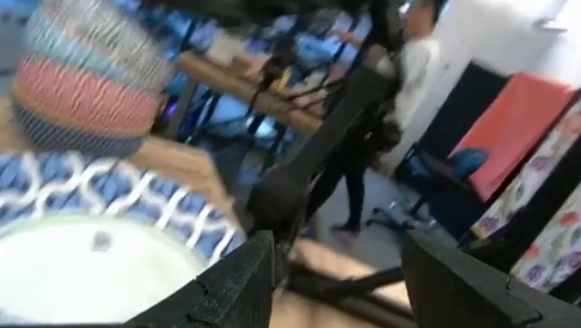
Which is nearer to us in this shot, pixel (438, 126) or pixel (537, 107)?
Pixel (537, 107).

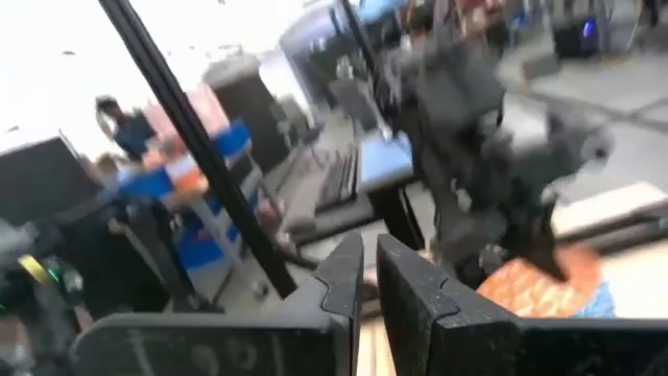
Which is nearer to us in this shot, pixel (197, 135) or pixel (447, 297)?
Pixel (447, 297).

